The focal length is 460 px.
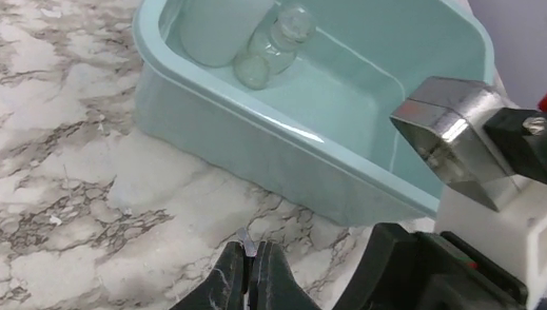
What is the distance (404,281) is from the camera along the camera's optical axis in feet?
0.566

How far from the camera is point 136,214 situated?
376mm

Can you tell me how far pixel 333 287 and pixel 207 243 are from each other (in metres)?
0.137

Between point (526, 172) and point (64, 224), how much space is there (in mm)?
321

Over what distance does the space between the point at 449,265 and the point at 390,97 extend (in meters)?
0.399

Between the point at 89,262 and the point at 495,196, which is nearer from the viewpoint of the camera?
the point at 495,196

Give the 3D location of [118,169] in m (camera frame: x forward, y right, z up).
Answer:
(0.382, -0.129, -0.012)

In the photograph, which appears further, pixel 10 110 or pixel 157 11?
pixel 10 110

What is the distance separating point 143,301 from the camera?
1.167 ft

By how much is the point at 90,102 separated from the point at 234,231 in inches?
6.53

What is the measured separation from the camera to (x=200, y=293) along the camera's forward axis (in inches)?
3.80

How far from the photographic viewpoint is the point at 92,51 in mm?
407

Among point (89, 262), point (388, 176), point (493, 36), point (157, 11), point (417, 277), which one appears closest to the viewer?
point (417, 277)

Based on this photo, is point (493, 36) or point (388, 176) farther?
point (493, 36)

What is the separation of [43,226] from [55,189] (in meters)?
0.030

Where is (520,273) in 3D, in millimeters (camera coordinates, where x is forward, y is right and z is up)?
(141, 79, -38)

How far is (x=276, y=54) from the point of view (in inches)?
16.65

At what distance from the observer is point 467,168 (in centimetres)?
14.5

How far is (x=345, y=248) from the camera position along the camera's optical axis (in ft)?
1.520

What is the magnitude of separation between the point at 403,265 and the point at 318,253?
0.281m

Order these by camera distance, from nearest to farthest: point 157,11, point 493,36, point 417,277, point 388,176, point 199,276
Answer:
point 417,277
point 157,11
point 388,176
point 199,276
point 493,36

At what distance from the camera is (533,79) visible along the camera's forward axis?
69.6 cm

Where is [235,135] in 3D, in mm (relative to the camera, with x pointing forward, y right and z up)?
(332, -27, 13)
